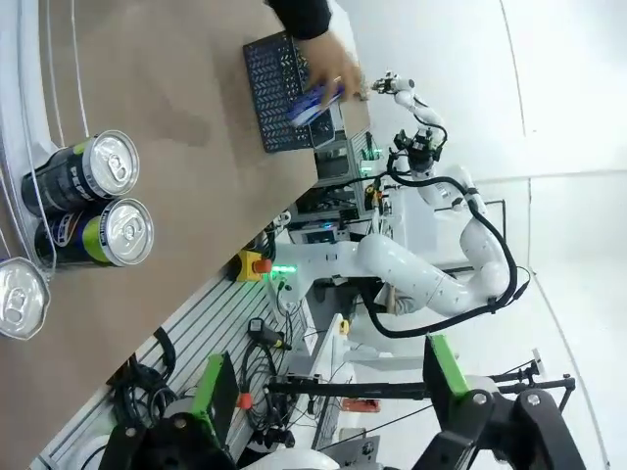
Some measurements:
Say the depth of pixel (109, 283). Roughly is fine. It's 16 inches away.
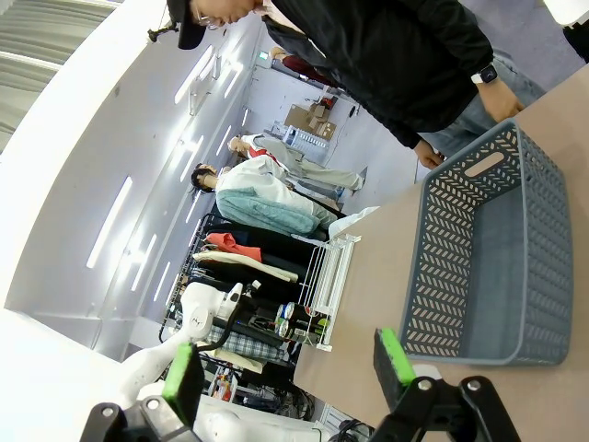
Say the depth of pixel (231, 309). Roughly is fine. It's 39 inches away.
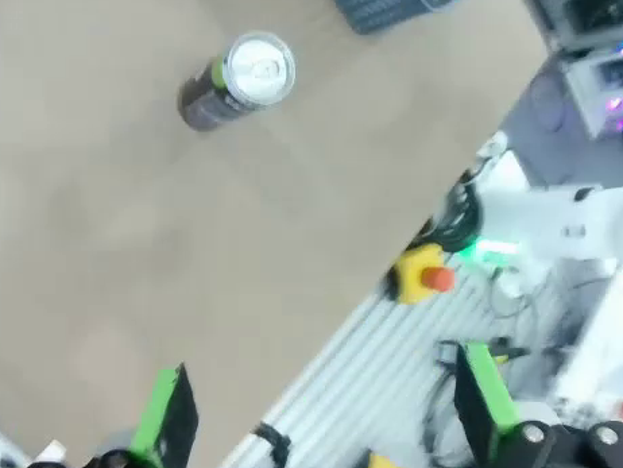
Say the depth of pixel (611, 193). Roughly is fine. It's 25 inches away.
